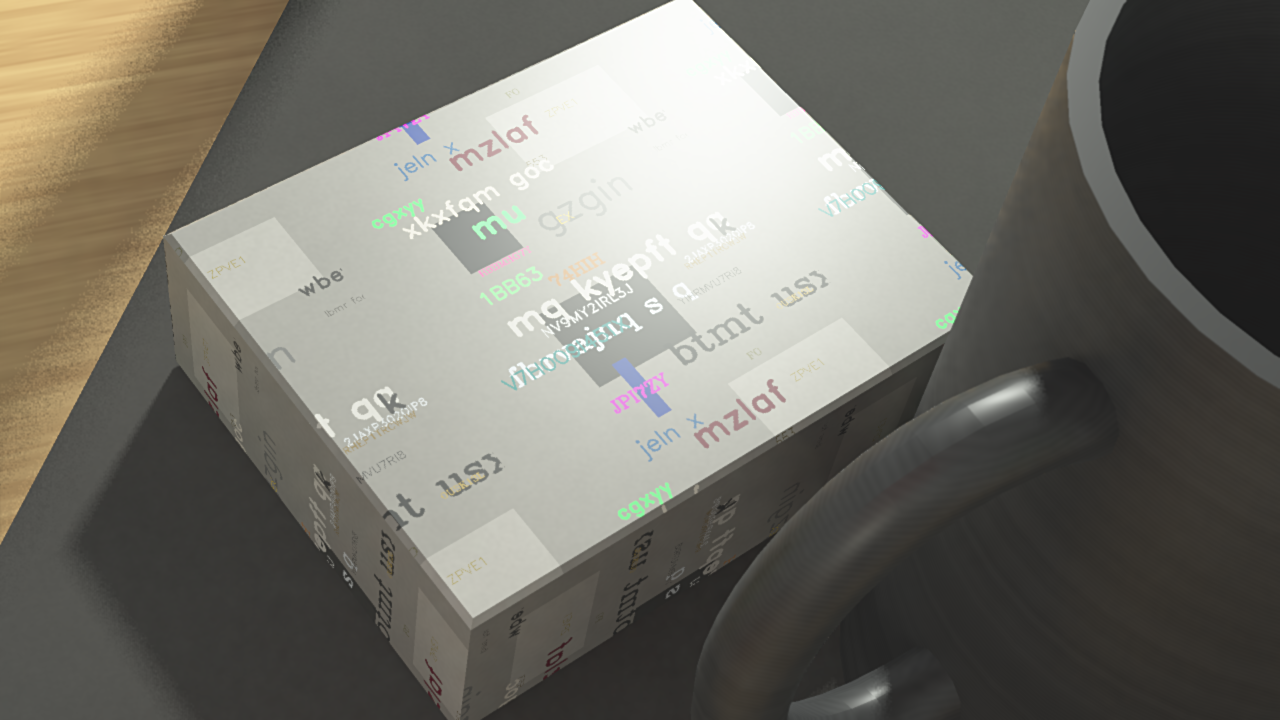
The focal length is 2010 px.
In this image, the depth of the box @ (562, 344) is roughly 25.2 centimetres.
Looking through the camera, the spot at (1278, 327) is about 25.5 centimetres away.
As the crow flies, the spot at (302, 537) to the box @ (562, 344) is 4.4 centimetres.
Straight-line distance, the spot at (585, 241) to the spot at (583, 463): 3.5 centimetres.
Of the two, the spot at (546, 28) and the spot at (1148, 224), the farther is the spot at (546, 28).
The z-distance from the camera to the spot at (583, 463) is 24.2 centimetres.
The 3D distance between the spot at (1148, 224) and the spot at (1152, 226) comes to 0.1 centimetres.
